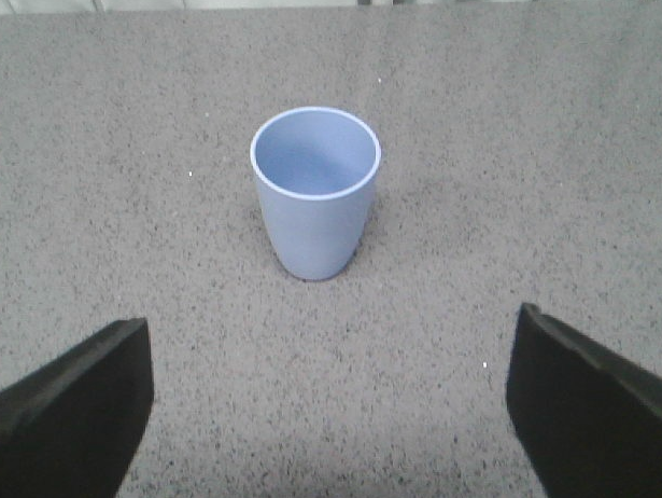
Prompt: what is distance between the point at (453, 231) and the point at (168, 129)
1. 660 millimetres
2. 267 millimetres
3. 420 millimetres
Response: 2. 267 millimetres

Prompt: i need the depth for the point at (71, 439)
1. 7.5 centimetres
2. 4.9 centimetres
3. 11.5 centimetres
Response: 1. 7.5 centimetres

